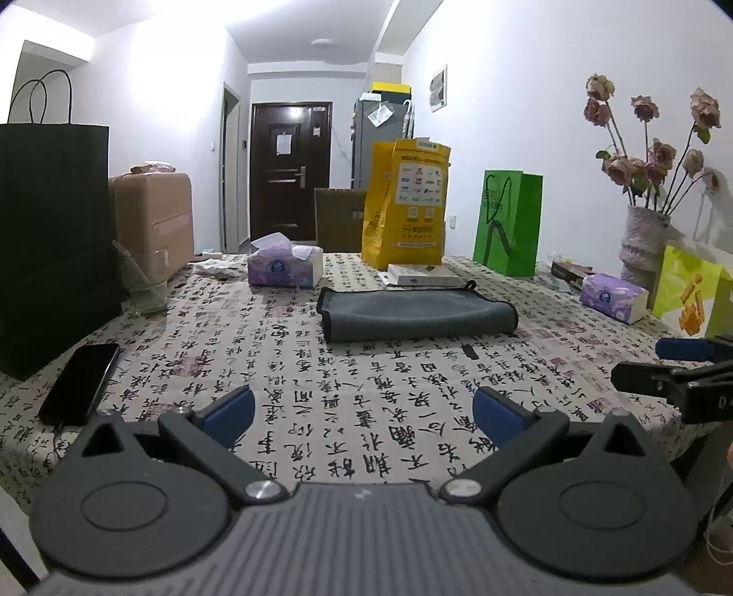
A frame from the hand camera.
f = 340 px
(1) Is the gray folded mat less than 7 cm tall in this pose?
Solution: yes
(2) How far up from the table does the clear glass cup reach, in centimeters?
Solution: It stands 9.2 cm high.
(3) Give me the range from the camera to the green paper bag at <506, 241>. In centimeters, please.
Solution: That's 81.7 cm.
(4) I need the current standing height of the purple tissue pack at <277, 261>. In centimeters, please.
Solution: Its top is 8.8 cm up.
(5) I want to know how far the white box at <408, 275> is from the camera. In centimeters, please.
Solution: 68.7 cm.
